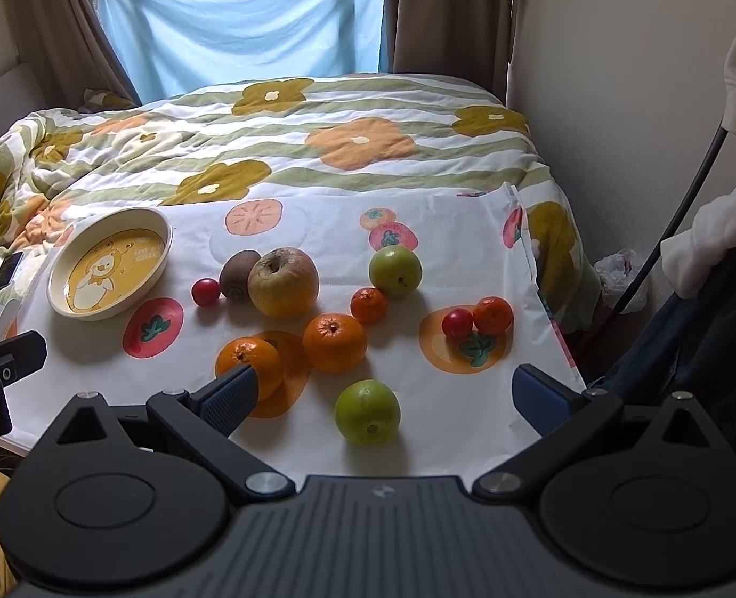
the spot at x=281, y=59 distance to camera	1473 millimeters
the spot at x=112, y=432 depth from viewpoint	66 millimeters
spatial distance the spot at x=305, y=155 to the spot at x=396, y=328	696 millimeters
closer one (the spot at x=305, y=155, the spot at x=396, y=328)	the spot at x=396, y=328
